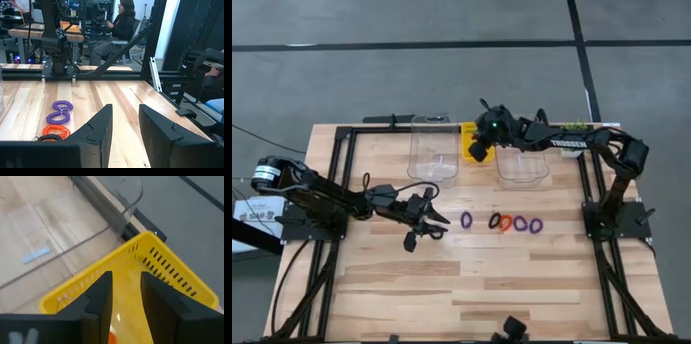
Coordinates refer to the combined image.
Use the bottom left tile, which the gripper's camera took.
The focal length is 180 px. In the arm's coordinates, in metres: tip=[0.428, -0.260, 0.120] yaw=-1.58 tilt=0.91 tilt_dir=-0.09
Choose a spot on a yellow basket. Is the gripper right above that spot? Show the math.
Yellow basket: at (163, 265)
Where the gripper would land: (108, 315)
Gap right in the image ≈ 0.066 m
Gap up in the image ≈ 0.055 m
Image right, in the arm's axes = (cos(yaw), sin(yaw)) = (cos(-1.58), sin(-1.58)) = (-0.009, -1.000)
Image up, in the arm's axes = (-sin(yaw), cos(yaw)) = (1.000, -0.009)
Move = gap right × image right + gap up × image up = 0.066 × (-0.009, -1.000) + 0.055 × (1.000, -0.009) = (0.054, -0.066) m
Target = tip + move = (0.428, -0.260) + (0.054, -0.066) = (0.482, -0.326) m
Length of the move = √(0.054² + (-0.066)²) = 0.085 m
Lined up (within 0.02 m)? 0.085 ≥ 0.02, so no
